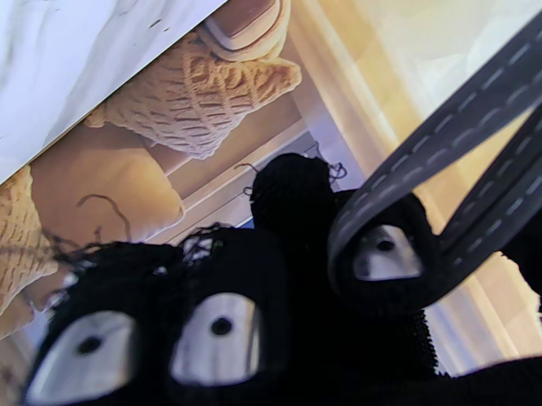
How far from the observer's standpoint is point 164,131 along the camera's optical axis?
1.501ft

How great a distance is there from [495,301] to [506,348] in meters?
0.088

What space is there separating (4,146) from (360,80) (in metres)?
0.466

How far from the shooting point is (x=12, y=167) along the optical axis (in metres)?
0.498

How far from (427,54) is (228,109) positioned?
267 mm

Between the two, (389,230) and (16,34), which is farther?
(16,34)

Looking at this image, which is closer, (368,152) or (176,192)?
(368,152)

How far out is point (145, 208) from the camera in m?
0.474

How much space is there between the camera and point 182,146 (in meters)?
0.452

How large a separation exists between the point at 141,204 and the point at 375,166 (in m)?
0.341

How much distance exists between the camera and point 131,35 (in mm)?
364

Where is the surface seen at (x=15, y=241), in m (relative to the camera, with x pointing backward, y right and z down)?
(-0.540, -0.412, 0.063)

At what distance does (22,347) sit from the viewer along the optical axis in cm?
58.0

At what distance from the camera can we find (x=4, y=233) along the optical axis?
0.542 meters

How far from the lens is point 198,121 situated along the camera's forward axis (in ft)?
1.454

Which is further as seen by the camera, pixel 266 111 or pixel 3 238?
pixel 3 238

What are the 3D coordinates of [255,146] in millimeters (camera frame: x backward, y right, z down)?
(-432, -20, -79)
